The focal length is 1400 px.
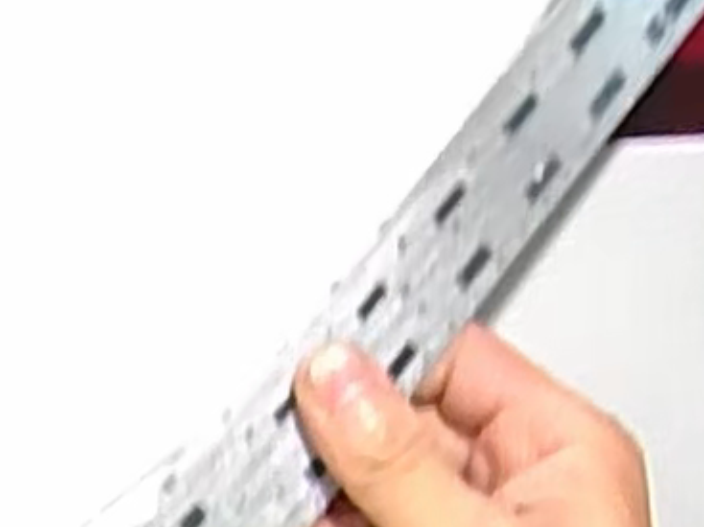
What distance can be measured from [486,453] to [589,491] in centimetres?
2.8

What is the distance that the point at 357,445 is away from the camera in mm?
289

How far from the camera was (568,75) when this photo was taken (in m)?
0.338

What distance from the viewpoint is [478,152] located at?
12.79 inches

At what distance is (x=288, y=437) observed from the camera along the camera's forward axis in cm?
29.8

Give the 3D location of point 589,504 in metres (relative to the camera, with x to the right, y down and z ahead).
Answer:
(0.049, 0.050, 0.288)

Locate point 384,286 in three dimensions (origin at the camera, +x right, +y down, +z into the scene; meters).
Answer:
(0.007, 0.005, 0.311)

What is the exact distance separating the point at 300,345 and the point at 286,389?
0.010 metres

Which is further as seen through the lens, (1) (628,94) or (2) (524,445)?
(1) (628,94)

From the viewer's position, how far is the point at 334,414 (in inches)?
11.56

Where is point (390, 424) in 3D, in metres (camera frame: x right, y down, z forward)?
(0.008, 0.034, 0.294)

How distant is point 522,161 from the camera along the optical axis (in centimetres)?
32.9

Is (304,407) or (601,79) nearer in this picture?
(304,407)

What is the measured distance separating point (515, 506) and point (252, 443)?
2.22 inches

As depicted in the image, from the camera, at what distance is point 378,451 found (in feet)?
0.943

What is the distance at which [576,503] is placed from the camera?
288 mm

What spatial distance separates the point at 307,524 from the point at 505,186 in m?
0.091

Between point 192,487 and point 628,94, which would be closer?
point 192,487

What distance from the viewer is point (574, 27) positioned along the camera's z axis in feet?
1.109

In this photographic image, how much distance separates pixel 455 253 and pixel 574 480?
6.0cm
